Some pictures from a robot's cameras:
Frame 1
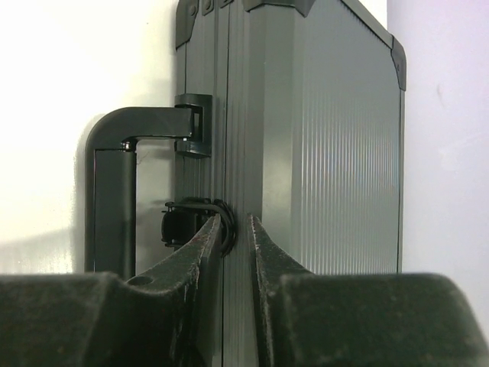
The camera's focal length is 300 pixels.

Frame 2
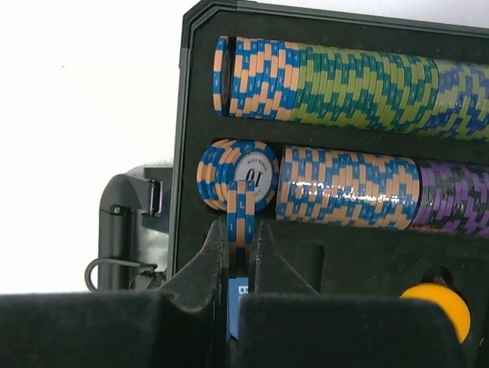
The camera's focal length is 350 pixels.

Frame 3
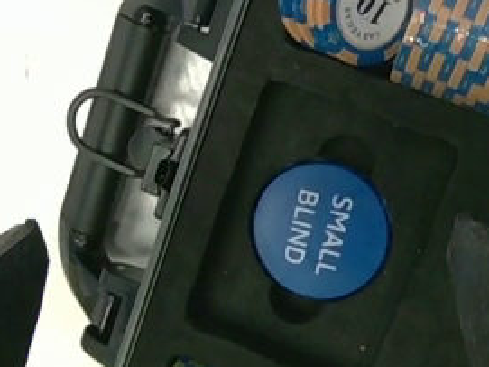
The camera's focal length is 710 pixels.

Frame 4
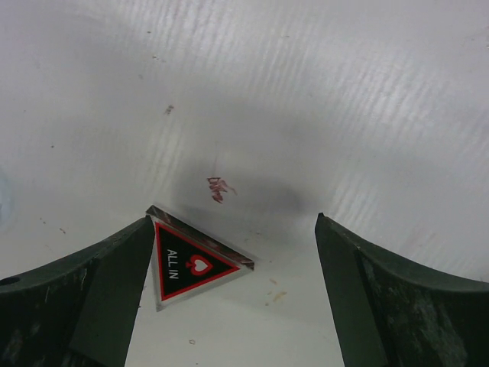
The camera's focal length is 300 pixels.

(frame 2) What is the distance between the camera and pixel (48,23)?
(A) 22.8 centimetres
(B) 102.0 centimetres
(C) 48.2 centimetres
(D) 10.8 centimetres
A
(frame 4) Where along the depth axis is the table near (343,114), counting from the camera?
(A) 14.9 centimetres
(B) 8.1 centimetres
A
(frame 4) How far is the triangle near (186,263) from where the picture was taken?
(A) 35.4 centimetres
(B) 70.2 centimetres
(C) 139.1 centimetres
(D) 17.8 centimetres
D
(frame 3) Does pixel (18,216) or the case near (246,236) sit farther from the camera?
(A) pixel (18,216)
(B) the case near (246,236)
A
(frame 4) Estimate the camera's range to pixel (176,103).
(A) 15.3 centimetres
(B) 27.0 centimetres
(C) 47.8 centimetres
A
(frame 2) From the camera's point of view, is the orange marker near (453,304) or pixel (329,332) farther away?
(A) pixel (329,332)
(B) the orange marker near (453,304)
B
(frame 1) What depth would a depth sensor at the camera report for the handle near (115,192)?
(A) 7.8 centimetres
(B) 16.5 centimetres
B
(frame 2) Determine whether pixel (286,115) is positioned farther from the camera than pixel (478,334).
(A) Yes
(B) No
B
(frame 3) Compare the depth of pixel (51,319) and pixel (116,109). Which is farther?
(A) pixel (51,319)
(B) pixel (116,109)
A
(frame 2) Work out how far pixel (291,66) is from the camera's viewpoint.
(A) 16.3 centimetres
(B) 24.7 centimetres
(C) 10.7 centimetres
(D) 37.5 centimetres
A
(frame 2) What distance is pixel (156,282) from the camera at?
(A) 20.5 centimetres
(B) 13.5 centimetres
A
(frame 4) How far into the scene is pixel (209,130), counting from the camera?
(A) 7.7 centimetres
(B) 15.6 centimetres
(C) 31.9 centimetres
B
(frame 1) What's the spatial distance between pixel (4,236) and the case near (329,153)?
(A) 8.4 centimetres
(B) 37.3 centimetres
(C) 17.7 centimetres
C
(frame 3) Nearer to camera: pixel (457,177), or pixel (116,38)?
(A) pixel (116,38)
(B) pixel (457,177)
B
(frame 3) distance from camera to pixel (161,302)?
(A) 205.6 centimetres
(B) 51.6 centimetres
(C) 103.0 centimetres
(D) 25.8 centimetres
D
